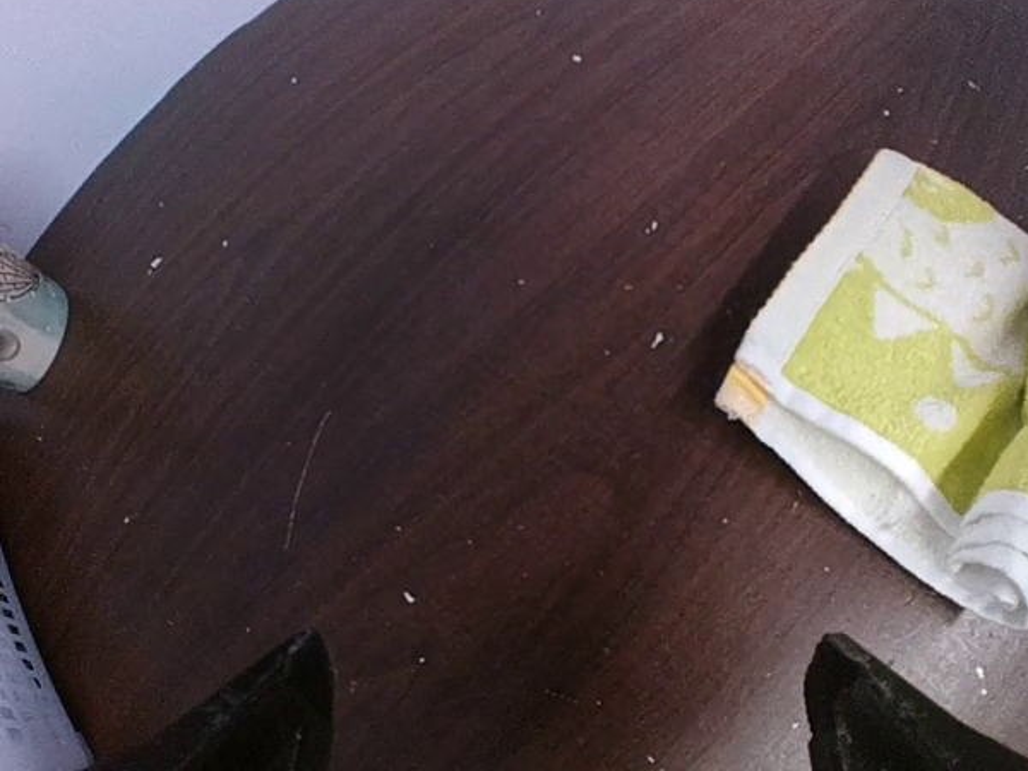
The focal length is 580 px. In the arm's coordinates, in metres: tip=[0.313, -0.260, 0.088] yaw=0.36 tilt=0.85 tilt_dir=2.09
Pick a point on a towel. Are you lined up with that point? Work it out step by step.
Towel: at (896, 369)
Spot straight below the gripper: (612, 651)
Offset right in the picture ≈ 0.092 m
Offset up in the picture ≈ 0.077 m
Picture right, in the arm's axes = (cos(yaw), sin(yaw)) = (cos(0.36), sin(0.36)) = (0.936, 0.352)
Picture up, in the arm's axes = (-sin(yaw), cos(yaw)) = (-0.352, 0.936)
Move = offset right × picture right + offset up × picture up = 0.092 × (0.936, 0.352) + 0.077 × (-0.352, 0.936) = (0.059, 0.104) m
Goal = tip + move = (0.313, -0.260) + (0.059, 0.104) = (0.372, -0.156) m
Distance to move = √(0.059² + 0.104²) = 0.120 m
Lined up (within 0.02 m)? 0.120 ≥ 0.02, so no
